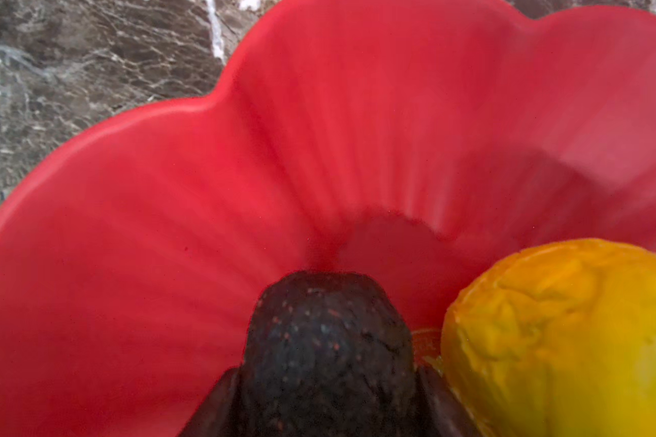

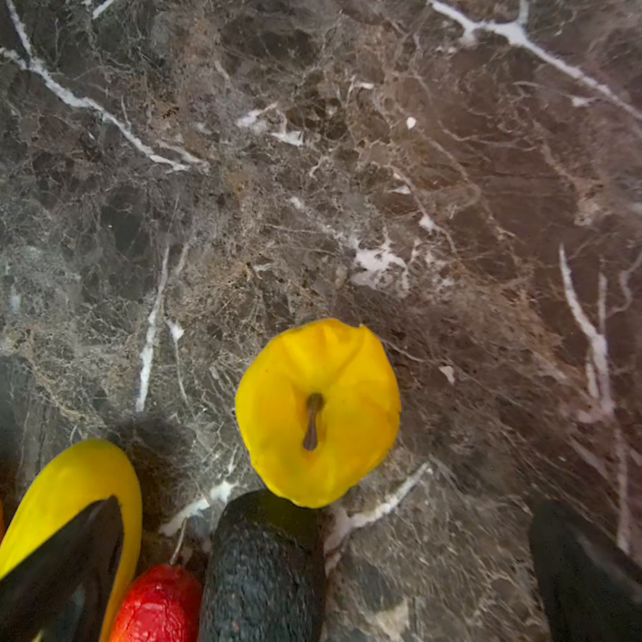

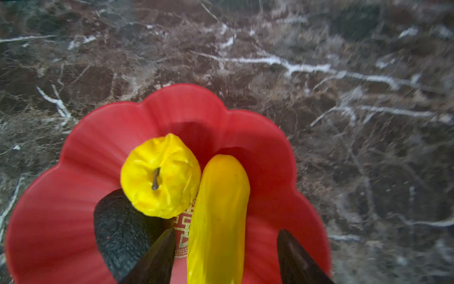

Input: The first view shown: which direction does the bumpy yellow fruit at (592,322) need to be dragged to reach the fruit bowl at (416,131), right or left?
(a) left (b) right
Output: a
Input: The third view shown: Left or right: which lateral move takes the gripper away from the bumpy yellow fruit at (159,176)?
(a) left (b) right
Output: b
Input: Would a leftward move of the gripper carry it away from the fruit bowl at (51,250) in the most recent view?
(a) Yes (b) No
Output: b
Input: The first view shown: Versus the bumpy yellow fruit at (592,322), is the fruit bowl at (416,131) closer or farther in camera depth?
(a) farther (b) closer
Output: a
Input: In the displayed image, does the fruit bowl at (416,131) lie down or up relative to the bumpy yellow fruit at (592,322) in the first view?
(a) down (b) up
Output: b
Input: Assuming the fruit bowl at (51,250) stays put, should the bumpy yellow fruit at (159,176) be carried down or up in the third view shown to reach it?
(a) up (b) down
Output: b
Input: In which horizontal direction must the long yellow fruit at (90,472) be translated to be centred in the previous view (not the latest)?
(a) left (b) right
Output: b
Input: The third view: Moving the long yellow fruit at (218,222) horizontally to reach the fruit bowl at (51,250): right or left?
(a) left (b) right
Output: a
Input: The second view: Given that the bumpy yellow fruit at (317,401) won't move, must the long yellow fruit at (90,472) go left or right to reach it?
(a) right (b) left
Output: a
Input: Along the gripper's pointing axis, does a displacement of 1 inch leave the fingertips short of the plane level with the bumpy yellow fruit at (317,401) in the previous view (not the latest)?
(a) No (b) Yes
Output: b
